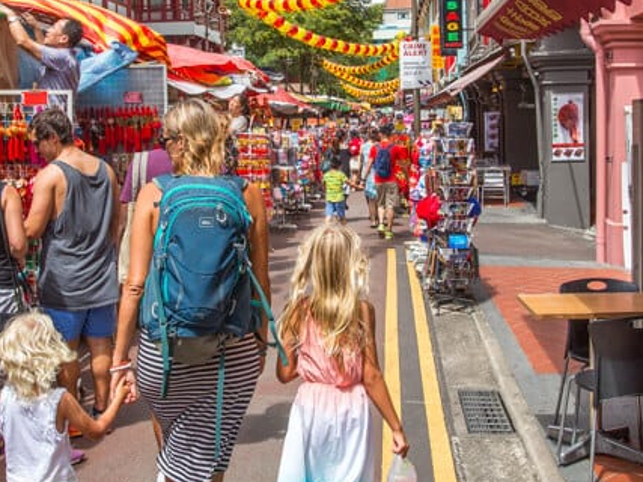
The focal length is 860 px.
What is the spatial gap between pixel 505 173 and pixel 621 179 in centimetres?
933

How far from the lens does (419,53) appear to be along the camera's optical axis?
18897mm

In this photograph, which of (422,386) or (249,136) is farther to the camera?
(249,136)

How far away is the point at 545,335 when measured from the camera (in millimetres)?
8316

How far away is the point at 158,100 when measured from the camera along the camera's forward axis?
941 cm

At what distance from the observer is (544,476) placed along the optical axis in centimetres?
513

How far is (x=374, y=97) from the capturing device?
218ft

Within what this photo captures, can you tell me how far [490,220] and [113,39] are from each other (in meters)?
11.0

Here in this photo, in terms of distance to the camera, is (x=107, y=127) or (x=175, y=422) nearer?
(x=175, y=422)

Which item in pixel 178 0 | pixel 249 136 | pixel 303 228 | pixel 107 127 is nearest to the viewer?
pixel 107 127

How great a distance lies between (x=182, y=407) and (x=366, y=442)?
2.45ft

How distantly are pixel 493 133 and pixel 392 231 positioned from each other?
1199 cm

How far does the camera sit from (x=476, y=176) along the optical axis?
1005 cm

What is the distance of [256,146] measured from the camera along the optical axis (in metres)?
15.3

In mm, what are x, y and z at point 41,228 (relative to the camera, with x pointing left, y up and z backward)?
(1719, 80, -5260)

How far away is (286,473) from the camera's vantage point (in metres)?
3.42

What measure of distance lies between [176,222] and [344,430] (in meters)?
1.06

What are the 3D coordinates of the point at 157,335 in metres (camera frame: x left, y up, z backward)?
(0.64, -0.37, -3.40)

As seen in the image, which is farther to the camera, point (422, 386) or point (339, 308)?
point (422, 386)

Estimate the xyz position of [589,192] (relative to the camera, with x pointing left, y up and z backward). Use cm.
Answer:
(-504, 93, -1638)

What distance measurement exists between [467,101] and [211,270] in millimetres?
30639

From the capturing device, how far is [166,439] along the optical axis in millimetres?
3597

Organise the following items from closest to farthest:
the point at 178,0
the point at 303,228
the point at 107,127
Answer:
the point at 107,127, the point at 303,228, the point at 178,0
